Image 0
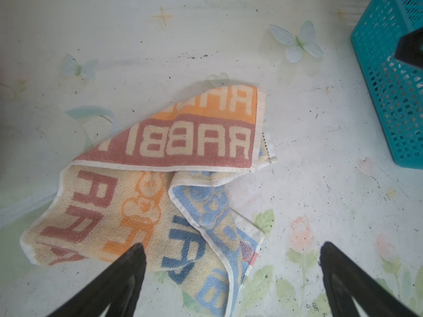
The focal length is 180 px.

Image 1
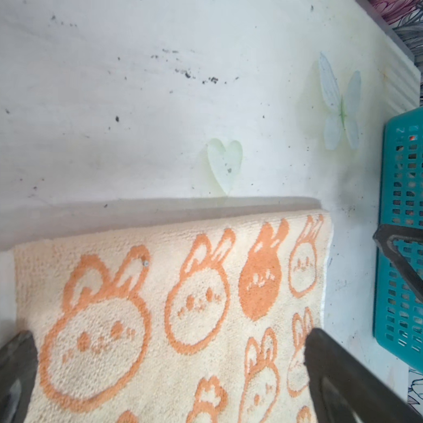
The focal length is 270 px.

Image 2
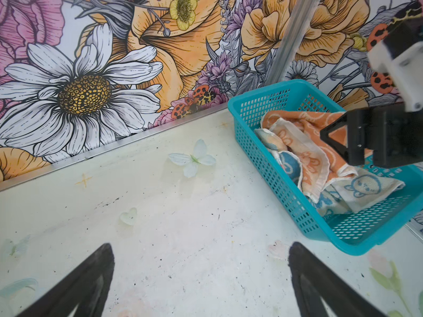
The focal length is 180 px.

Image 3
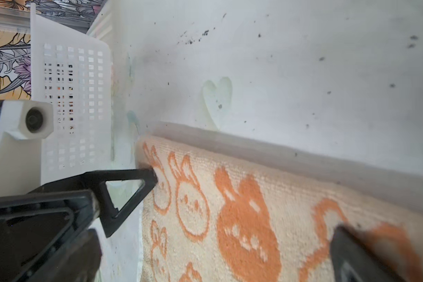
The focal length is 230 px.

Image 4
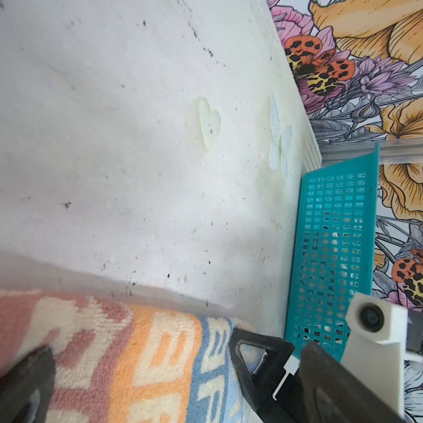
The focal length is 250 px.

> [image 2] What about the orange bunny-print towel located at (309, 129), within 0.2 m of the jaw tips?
No
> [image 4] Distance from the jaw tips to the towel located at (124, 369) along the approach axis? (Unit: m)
0.011 m
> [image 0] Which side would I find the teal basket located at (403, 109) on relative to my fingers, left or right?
Right
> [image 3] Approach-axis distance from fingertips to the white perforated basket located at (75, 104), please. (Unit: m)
0.244 m
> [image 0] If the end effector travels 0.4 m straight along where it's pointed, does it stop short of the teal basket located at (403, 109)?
No
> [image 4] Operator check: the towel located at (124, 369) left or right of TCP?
Left
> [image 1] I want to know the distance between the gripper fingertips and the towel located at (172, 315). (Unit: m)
0.050 m
